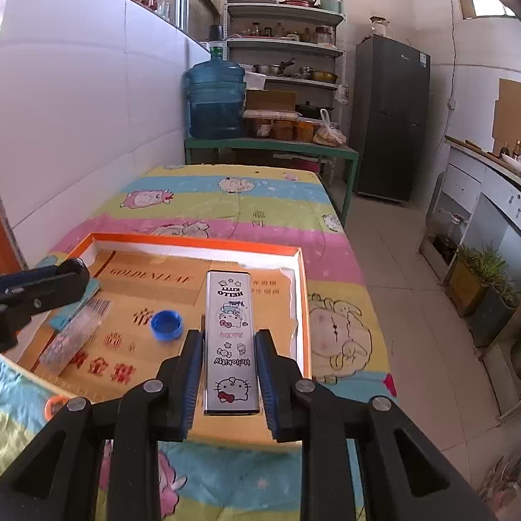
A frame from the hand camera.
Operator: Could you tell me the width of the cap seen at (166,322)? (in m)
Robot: Maybe 0.032 m.
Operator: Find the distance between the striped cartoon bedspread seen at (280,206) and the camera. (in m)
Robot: About 0.484 m from the camera.
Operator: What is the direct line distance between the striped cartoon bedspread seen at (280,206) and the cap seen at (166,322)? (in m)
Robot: Close to 0.338 m.
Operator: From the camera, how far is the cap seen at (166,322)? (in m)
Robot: Roughly 0.247 m.
